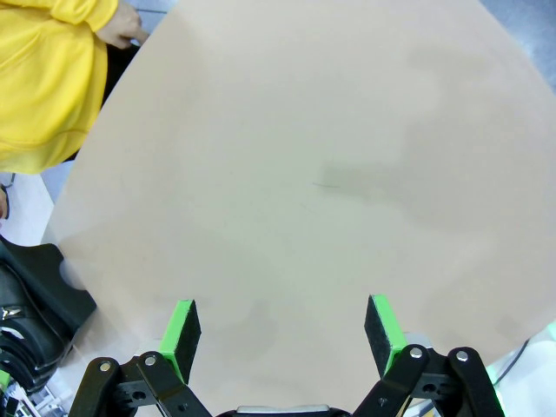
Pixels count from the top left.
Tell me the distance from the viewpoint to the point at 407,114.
0.275 m
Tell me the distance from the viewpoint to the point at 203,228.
0.382 m
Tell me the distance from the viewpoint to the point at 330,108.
0.299 m
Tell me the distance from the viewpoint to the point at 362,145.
0.297 m
